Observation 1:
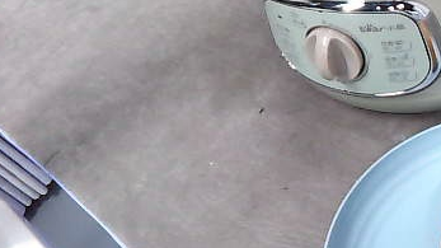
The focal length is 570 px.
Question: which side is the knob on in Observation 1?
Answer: right

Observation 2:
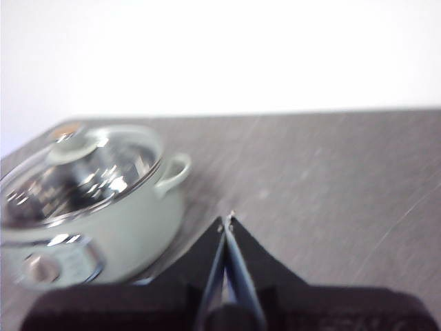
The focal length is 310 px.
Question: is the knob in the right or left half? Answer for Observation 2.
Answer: left

